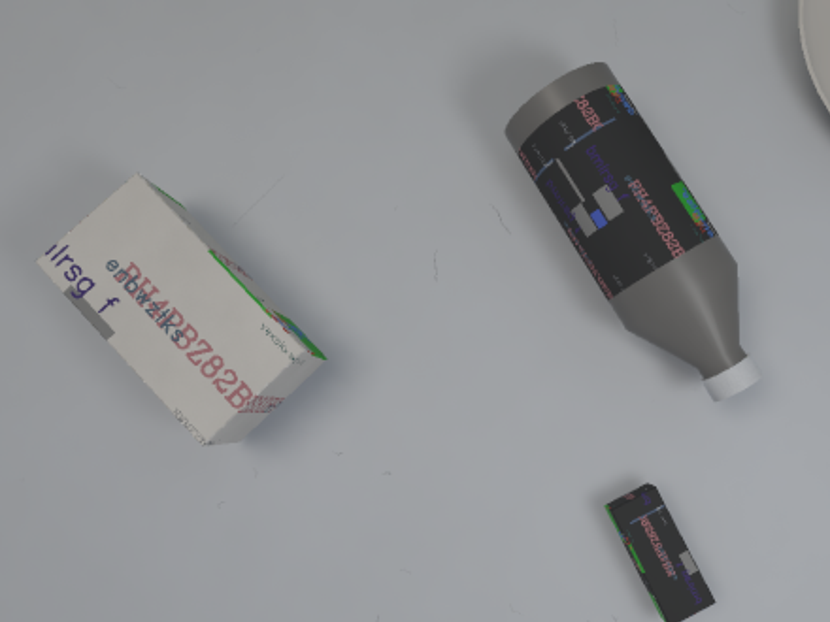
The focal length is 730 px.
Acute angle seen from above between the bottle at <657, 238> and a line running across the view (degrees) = 60 degrees
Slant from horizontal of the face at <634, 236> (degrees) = 23 degrees
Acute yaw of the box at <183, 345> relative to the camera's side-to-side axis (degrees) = 46 degrees
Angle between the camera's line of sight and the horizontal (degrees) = 81 degrees
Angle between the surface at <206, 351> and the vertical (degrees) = 90 degrees
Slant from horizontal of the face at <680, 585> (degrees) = 0 degrees
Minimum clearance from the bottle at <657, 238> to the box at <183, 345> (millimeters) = 154mm
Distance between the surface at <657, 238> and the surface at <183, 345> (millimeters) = 247mm
